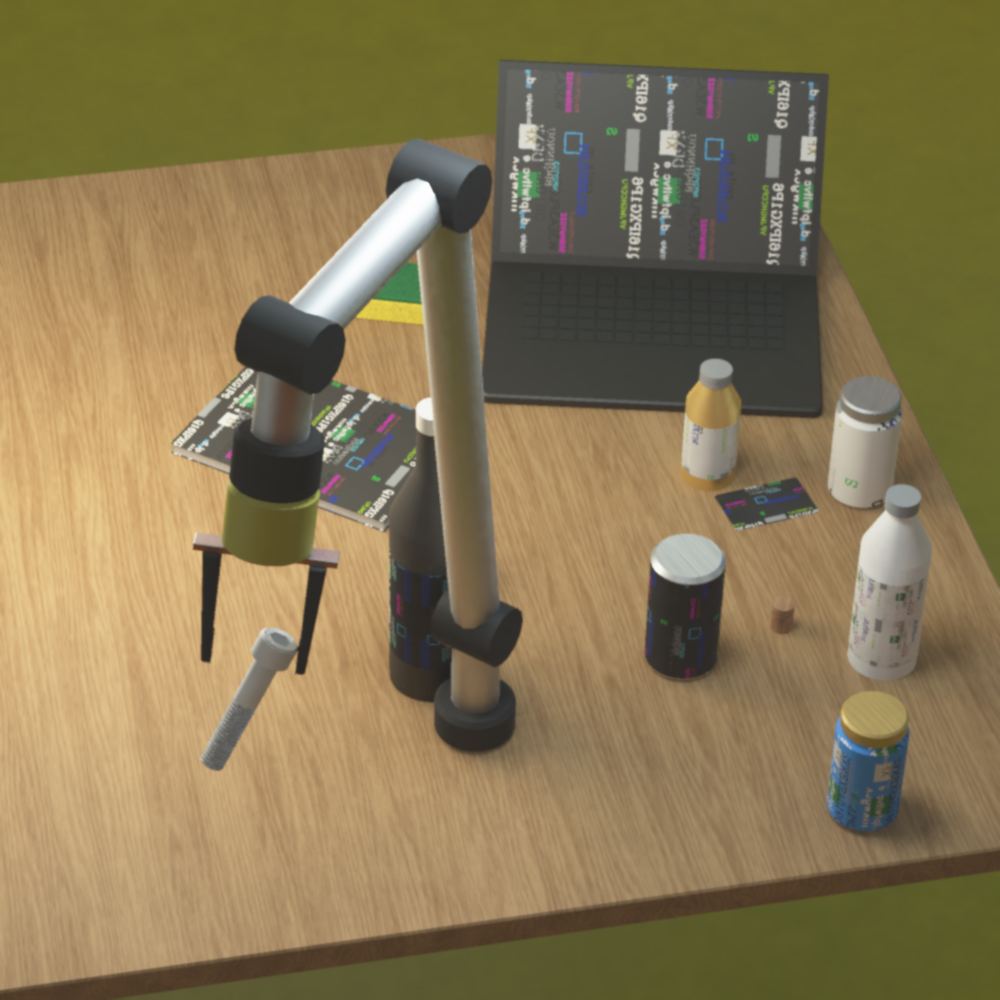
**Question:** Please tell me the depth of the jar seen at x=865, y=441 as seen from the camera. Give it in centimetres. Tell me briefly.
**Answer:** Around 299 centimeters.

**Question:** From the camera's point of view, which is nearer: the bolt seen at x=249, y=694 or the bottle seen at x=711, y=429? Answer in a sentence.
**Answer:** That would be the bolt.

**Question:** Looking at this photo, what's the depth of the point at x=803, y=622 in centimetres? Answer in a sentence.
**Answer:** It's about 293 centimeters away.

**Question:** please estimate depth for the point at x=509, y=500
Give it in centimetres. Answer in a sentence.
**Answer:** It's roughly 305 centimeters from the lens.

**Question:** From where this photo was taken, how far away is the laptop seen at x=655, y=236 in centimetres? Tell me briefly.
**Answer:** 331 centimeters or so.

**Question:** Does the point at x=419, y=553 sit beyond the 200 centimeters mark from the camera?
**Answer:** Yes

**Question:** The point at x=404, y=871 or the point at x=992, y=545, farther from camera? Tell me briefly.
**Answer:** The point at x=992, y=545, I'd say.

